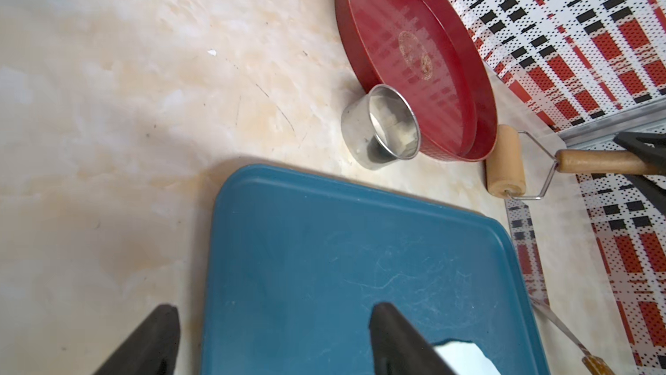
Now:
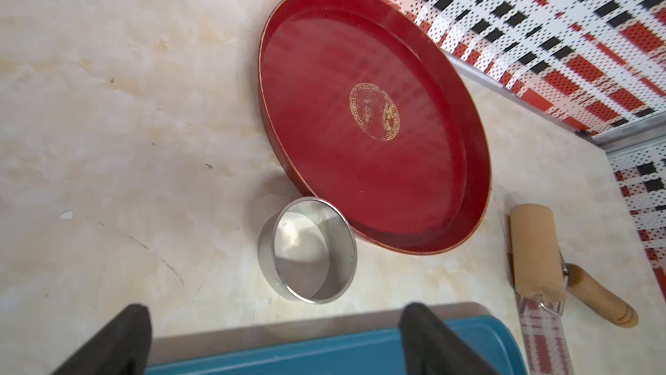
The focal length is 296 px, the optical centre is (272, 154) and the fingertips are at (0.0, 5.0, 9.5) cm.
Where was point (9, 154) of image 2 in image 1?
out of view
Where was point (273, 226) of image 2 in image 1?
[360, 104]
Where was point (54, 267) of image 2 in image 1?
[207, 86]
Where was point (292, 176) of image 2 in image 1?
[366, 78]
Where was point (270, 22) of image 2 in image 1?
out of view
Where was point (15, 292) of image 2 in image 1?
[182, 93]
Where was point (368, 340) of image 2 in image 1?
[419, 210]
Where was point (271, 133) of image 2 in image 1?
[353, 43]
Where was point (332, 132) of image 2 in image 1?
[388, 59]
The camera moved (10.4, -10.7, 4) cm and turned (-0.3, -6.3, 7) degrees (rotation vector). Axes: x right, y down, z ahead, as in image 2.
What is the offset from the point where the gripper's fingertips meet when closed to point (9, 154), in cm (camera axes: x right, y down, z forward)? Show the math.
Same point in image 1: out of view, so can't triangulate
Depth ≈ 19.1 cm
Right of the camera = (x − centre x) × depth / focal length = (9 − 272) × 19.1 / 296 = -17.0 cm
Down from the camera = (y − centre y) × depth / focal length = (154 − 154) × 19.1 / 296 = 0.0 cm
From the fingertips = (right, down, depth) − fingertips = (-17.0, 0.0, 19.1) − (0.0, 5.0, 9.5) = (-17.0, -5.0, 9.6) cm
Between the fingers? no
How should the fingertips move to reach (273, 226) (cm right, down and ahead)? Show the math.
Same point in image 1: (360, 104)
Lens distortion: small
With the camera's turn undone = (360, 104) rotated by (0.3, 6.3, -7) degrees = (390, 88)
Parallax in y = 88 − 226 = -138 px
Pixels from centre = 88 − 154 = -66 px
Depth = (focal length × move down − pixels from centre × move ahead) / parallax = (296 × (-10.7) − (-66) × 4) / (-138) = (-3167.2 − (-264)) / (-138) = -2903.2 / (-138) = 21.0 cm
Right of the camera ≈ 0.1 cm
Down from the camera ≈ 4.9 cm
From the fingertips = (right, down, depth) − fingertips = (0.1, 4.9, 21.0) − (0.0, 5.0, 9.5) = (0.1, -0.1, 11.5) cm
Between the fingers? no
